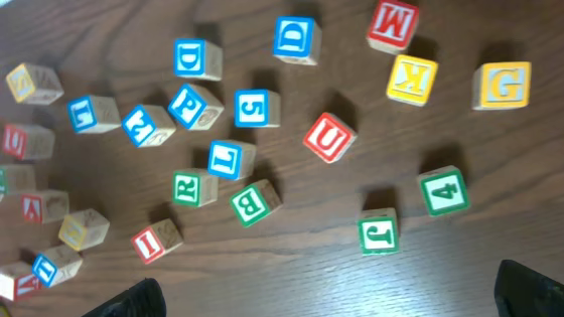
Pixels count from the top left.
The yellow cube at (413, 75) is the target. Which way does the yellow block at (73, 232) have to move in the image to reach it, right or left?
right

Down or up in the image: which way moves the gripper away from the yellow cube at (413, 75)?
down

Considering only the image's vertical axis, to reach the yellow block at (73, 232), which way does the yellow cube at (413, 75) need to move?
down

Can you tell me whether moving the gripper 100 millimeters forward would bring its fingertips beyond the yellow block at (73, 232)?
no

